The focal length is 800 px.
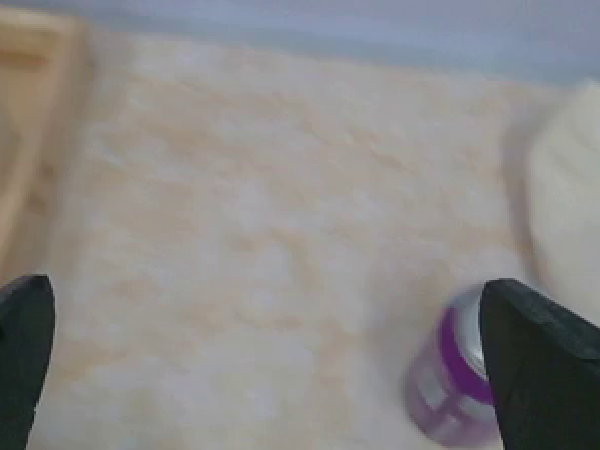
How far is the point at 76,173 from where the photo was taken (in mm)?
522

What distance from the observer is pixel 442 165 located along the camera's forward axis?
54.4 cm

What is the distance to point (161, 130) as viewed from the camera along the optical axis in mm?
542

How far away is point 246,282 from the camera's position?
0.50 metres

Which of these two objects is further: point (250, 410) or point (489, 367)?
point (250, 410)

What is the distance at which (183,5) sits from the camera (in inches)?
23.40

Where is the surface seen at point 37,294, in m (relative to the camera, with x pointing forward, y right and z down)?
(0.145, -0.048, 0.013)

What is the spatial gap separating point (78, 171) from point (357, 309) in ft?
0.67

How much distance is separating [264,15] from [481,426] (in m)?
0.34

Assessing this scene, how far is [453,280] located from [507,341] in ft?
1.24

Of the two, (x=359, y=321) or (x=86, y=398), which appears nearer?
(x=86, y=398)

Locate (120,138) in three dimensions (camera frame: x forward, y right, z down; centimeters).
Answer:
(53.7, -12.2, -5.9)

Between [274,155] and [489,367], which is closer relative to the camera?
[489,367]

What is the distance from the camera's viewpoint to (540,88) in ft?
1.91

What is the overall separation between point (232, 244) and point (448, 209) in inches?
5.71

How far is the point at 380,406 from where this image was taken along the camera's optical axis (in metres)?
0.47

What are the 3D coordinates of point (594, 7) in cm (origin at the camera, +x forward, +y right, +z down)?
(55.9, 21.0, -15.5)

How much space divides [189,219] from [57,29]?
0.495 ft

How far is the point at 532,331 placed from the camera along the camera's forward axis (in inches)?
4.77

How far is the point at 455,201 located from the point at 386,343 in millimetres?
111

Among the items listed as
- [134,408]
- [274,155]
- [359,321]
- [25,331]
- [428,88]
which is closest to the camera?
[25,331]

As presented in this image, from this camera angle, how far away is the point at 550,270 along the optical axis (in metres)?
0.48

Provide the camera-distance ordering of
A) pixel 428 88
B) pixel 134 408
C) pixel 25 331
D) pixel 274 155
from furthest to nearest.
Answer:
pixel 428 88 > pixel 274 155 > pixel 134 408 > pixel 25 331
